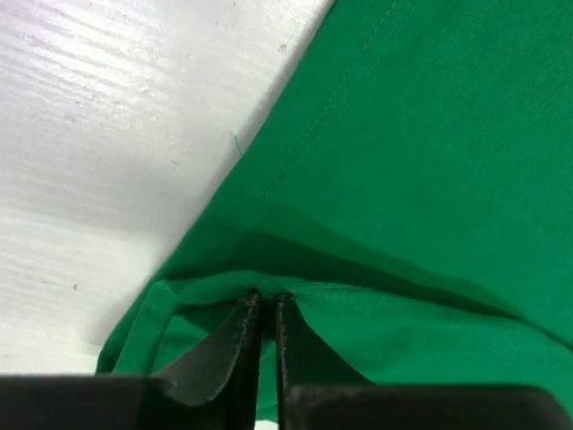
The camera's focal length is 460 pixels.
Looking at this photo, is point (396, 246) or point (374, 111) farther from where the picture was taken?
point (396, 246)
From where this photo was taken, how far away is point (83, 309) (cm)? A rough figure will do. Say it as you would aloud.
seventeen centimetres
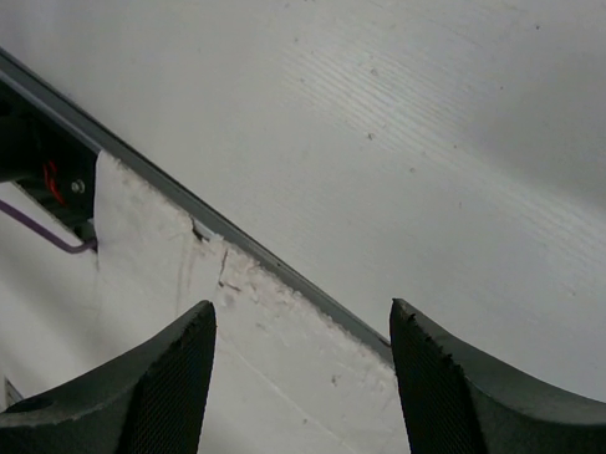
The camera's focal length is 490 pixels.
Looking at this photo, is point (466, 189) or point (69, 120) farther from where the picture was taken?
point (69, 120)
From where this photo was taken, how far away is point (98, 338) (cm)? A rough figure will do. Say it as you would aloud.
fifty-five centimetres
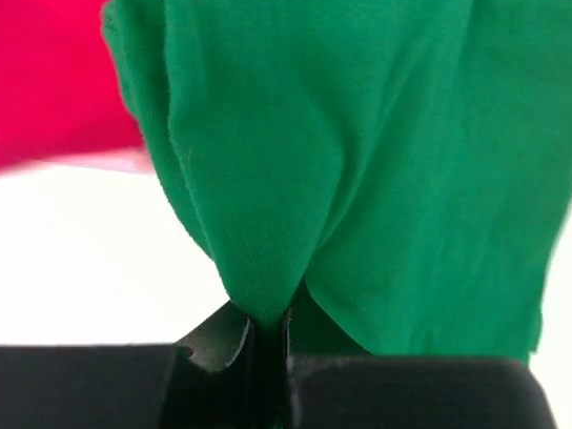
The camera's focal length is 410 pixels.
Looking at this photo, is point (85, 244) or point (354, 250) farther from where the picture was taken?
point (85, 244)
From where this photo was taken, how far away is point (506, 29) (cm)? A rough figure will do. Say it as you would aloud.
seventeen centimetres
